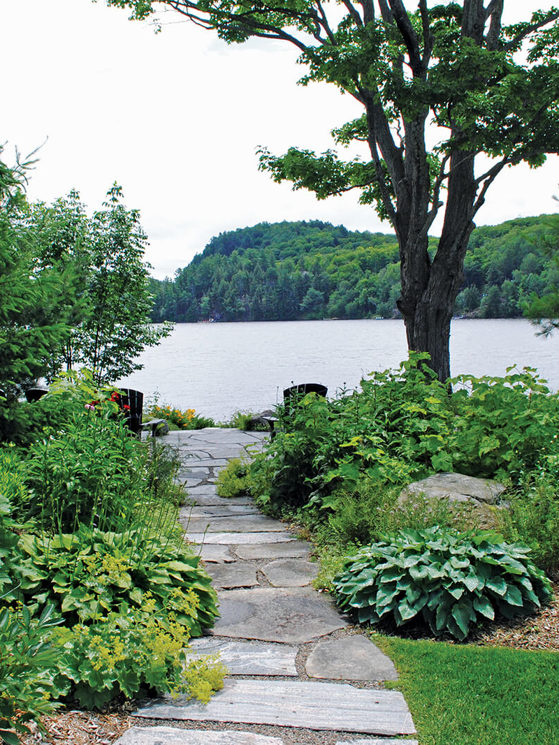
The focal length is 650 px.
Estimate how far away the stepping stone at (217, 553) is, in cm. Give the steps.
Edge pixels: (201, 558), (236, 560)
Real size: about 25.5 cm
Size in the image = sqrt((236 - 201)^2 + (560 - 558)^2) = 35 px
Distance = focal length * real size / size in the image = 650 * 25.5 / 35 = 473.6 cm
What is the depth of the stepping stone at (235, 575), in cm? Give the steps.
Edge pixels: (209, 575), (256, 574)
Real size: about 30.7 cm
Size in the image = sqrt((256 - 209)^2 + (575 - 574)^2) = 47 px
Distance = focal length * real size / size in the image = 650 * 30.7 / 47 = 424.6 cm
